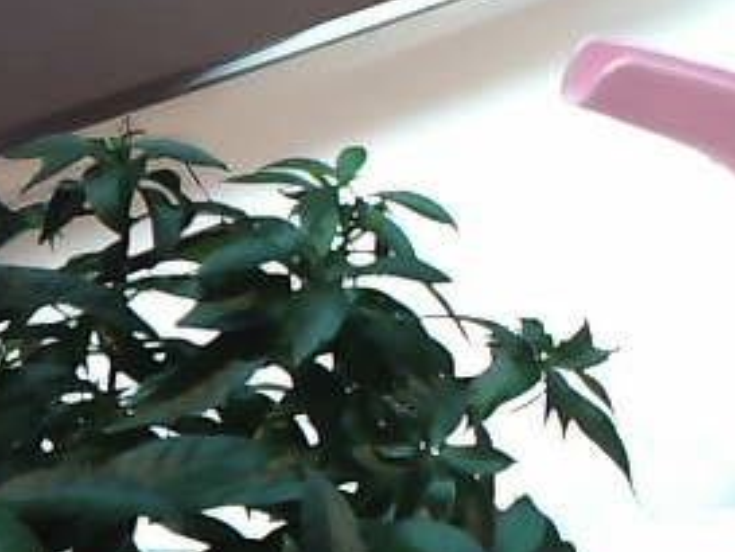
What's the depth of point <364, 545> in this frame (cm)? about 21 cm
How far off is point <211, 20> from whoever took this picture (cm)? about 78 cm
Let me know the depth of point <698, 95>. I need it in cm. about 34 cm
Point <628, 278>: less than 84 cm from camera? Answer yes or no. yes
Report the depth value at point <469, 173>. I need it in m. about 0.73 m
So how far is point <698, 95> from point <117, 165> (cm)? about 16 cm
